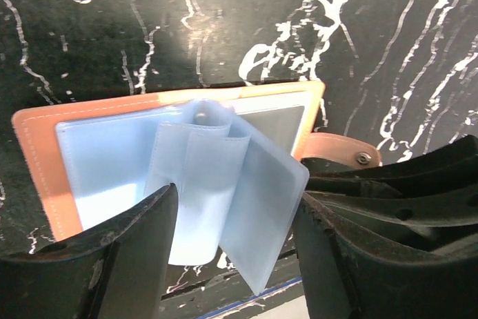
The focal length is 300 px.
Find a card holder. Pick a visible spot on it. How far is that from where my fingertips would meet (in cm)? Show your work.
Where the fingertips would meet: pixel (231, 191), depth ≈ 14.9 cm
Card holder: pixel (186, 144), depth ≈ 13.3 cm
Forward = object depth − fingertip depth = 13.3 − 14.9 = -1.6 cm
Right of the fingertips ≈ -2.0 cm
Down from the fingertips ≈ -2.3 cm
Total distance = √(forward² + right² + down²) = √((-1.6)² + (-2.0)² + (-2.3)²) = 3.4 cm
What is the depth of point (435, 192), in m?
0.18
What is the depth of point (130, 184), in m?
0.15
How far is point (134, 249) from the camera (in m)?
0.09
